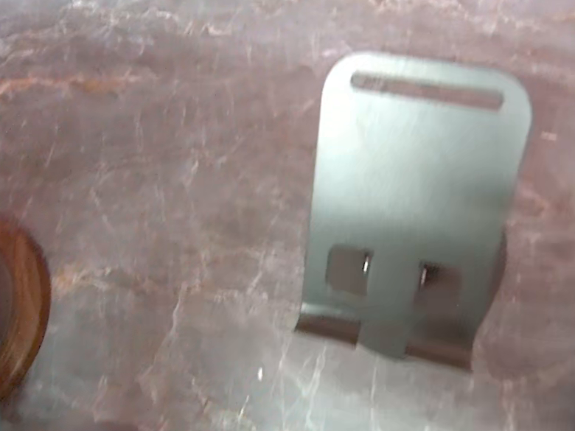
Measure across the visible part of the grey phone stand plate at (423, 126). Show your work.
Real span ≈ 5.8 cm
Edges: (313, 194), (505, 222)
Span in pixels = √((505 − 313)² + (222 − 194)²) = 194 px
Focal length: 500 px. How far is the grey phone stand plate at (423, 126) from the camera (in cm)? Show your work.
Depth = focal length × real span ÷ span in pixels = 500 × 5.8 ÷ 194 = 14.9 cm
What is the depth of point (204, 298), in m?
0.226
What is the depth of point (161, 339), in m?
0.225
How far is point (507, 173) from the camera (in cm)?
14.0
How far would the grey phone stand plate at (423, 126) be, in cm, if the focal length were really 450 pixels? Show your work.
Depth = focal length × real span ÷ span in pixels = 450 × 5.8 ÷ 194 = 13.5 cm
